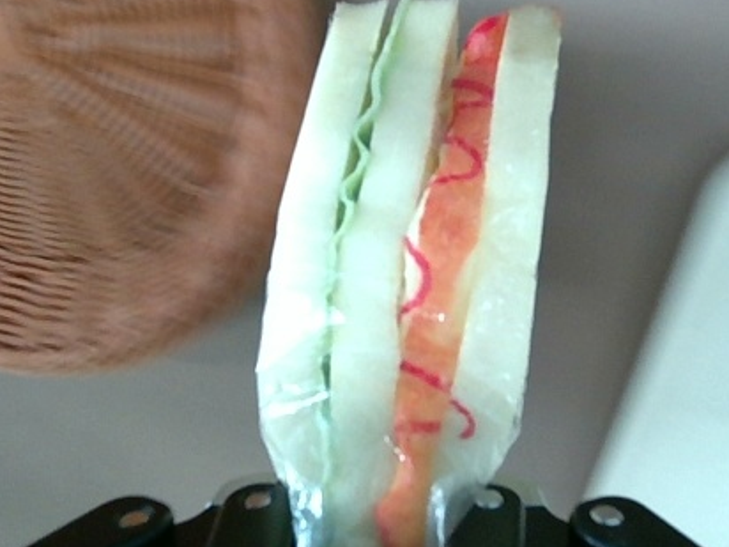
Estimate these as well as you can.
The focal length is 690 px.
**checking depth order, the sandwich at (406, 303) or point (124, 170) nearer the camera?**
the sandwich at (406, 303)

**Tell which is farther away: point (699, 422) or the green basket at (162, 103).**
can't see any green basket

**Give me the range from the camera to point (606, 280). No need to be exact. Write numbers in words.**
thirty-one centimetres

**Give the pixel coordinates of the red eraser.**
not in this picture

**basket visible? Return a boolean.**
true

